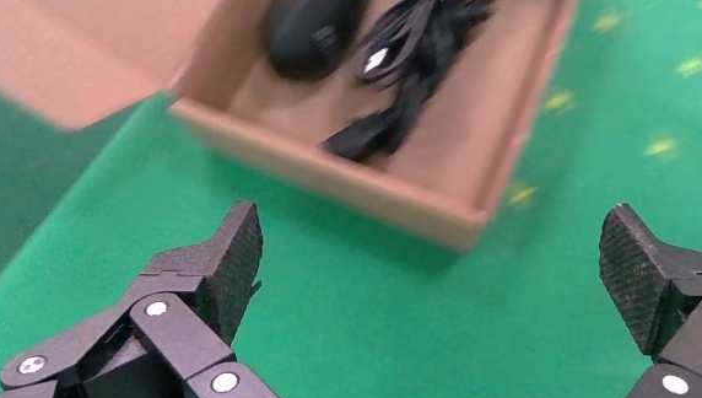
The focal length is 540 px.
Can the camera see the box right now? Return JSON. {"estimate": true}
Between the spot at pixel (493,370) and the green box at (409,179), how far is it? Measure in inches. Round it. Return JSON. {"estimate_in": null}
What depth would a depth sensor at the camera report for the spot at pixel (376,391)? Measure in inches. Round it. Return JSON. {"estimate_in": 11}
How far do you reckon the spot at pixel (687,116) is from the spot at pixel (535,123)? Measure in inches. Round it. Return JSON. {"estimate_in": 4}
